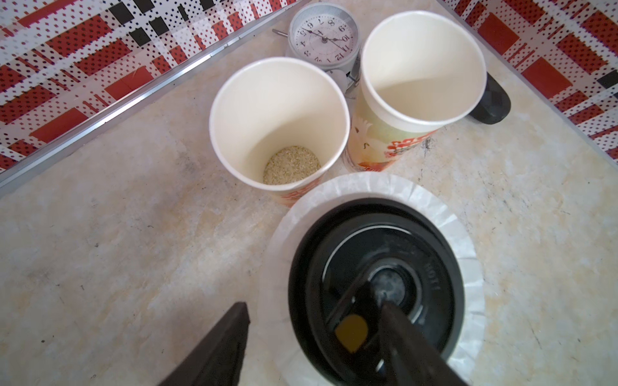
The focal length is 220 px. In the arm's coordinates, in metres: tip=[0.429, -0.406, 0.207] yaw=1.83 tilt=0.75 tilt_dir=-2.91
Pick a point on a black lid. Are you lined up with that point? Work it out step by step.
Black lid: pixel (377, 234)
Where the gripper would land if it went straight down: (312, 313)
Error right in the picture ≈ 0.031 m
Error up in the picture ≈ 0.032 m
Picture right, in the arm's axes = (cos(yaw), sin(yaw)) = (cos(1.83), sin(1.83)) = (-0.256, 0.967)
Picture up, in the arm's axes = (-sin(yaw), cos(yaw)) = (-0.967, -0.256)
Move = error right × picture right + error up × picture up = 0.031 × (-0.256, 0.967) + 0.032 × (-0.967, -0.256) = (-0.039, 0.022) m
Goal = tip + move = (0.429, -0.406) + (-0.039, 0.022) = (0.390, -0.384) m
Length of the move = √((-0.039)² + 0.022²) = 0.045 m
Lined up (within 0.02 m)? 0.045 ≥ 0.02, so no
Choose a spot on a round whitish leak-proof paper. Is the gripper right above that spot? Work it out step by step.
Round whitish leak-proof paper: pixel (368, 190)
Where the gripper would land if it went straight down: (312, 313)
Error right in the picture ≈ 0.032 m
Error up in the picture ≈ 0.056 m
Picture right, in the arm's axes = (cos(yaw), sin(yaw)) = (cos(1.83), sin(1.83)) = (-0.256, 0.967)
Picture up, in the arm's axes = (-sin(yaw), cos(yaw)) = (-0.967, -0.256)
Move = error right × picture right + error up × picture up = 0.032 × (-0.256, 0.967) + 0.056 × (-0.967, -0.256) = (-0.062, 0.017) m
Goal = tip + move = (0.429, -0.406) + (-0.062, 0.017) = (0.367, -0.389) m
Length of the move = √((-0.062)² + 0.017²) = 0.064 m
Lined up (within 0.02 m)? 0.064 ≥ 0.02, so no
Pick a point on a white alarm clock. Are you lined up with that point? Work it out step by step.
White alarm clock: pixel (323, 36)
Where the gripper would land if it went straight down: (312, 313)
Error right in the picture ≈ 0.018 m
Error up in the picture ≈ 0.307 m
Picture right, in the arm's axes = (cos(yaw), sin(yaw)) = (cos(1.83), sin(1.83)) = (-0.256, 0.967)
Picture up, in the arm's axes = (-sin(yaw), cos(yaw)) = (-0.967, -0.256)
Move = error right × picture right + error up × picture up = 0.018 × (-0.256, 0.967) + 0.307 × (-0.967, -0.256) = (-0.301, -0.061) m
Goal = tip + move = (0.429, -0.406) + (-0.301, -0.061) = (0.128, -0.467) m
Length of the move = √((-0.301)² + (-0.061)²) = 0.307 m
Lined up (within 0.02 m)? 0.307 ≥ 0.02, so no
